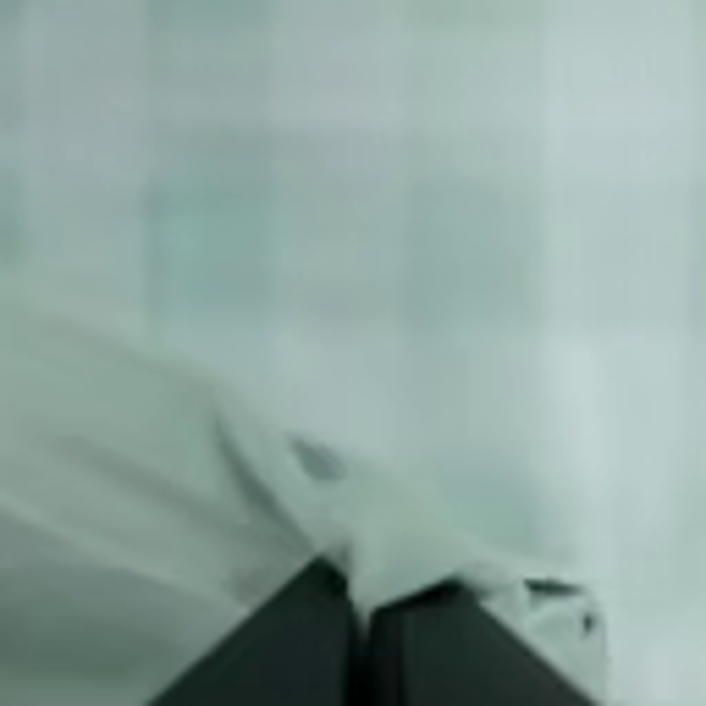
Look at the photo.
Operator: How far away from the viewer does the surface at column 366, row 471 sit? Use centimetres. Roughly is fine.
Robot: 38 cm.
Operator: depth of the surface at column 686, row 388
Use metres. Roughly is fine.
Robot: 0.36 m.
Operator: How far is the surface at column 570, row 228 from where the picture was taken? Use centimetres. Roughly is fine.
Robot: 36 cm.
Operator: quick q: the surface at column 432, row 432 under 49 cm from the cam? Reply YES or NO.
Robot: YES.
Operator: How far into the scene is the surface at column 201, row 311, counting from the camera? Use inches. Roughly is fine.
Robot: 15 in.
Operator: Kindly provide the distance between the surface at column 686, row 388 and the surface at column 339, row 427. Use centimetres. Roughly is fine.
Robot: 10 cm.
